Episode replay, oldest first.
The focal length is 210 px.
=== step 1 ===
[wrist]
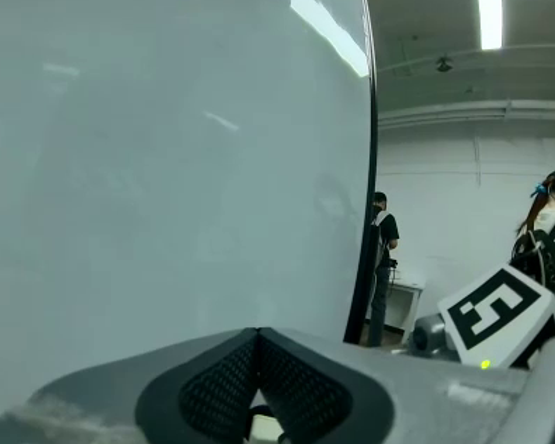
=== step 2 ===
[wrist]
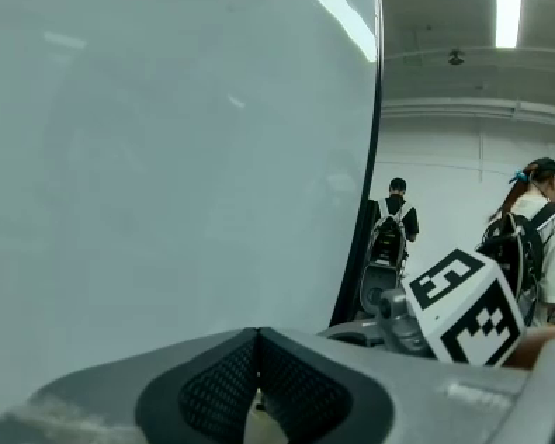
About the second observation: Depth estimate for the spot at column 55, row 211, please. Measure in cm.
~7.5 centimeters.
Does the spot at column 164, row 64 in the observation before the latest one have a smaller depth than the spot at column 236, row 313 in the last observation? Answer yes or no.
Yes.
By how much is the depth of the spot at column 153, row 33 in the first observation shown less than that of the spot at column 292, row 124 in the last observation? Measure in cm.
10.9 centimeters.
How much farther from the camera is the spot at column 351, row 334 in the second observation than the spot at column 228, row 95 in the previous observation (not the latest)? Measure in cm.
5.7 centimeters.
